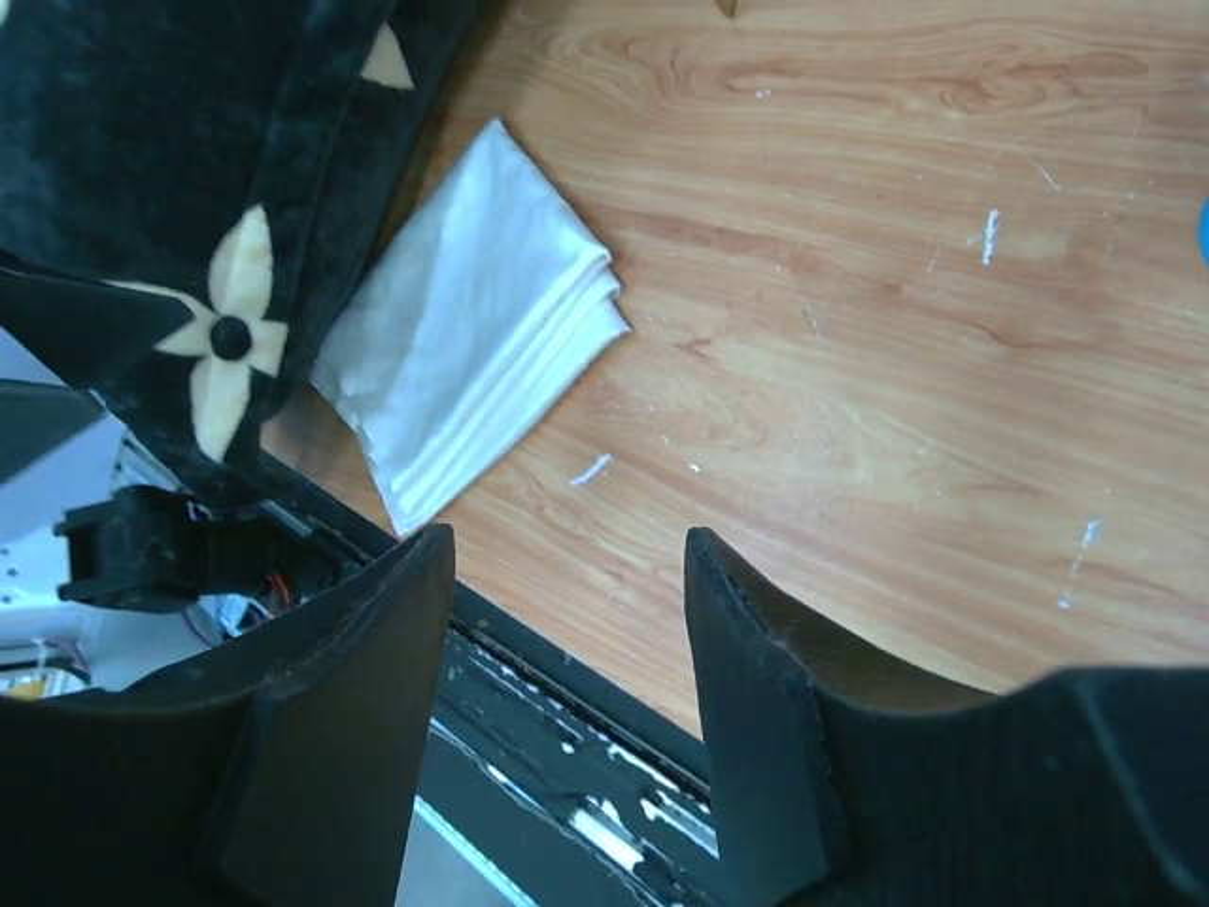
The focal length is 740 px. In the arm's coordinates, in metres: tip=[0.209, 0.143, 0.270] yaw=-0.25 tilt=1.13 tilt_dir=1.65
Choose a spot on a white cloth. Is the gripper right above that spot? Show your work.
White cloth: at (484, 310)
Going straight down, the gripper lands at: (878, 557)
Gap right in the image ≈ -0.245 m
Gap up in the image ≈ 0.167 m
Image right, in the arm's axes = (cos(yaw), sin(yaw)) = (cos(-0.25), sin(-0.25)) = (0.969, -0.247)
Image up, in the arm's axes = (-sin(yaw), cos(yaw)) = (0.247, 0.969)
Move = gap right × image right + gap up × image up = -0.245 × (0.969, -0.247) + 0.167 × (0.247, 0.969) = (-0.196, 0.222) m
Target = tip + move = (0.209, 0.143) + (-0.196, 0.222) = (0.013, 0.365) m
Length of the move = √((-0.196)² + 0.222²) = 0.296 m
Lined up (within 0.02 m)? 0.296 ≥ 0.02, so no
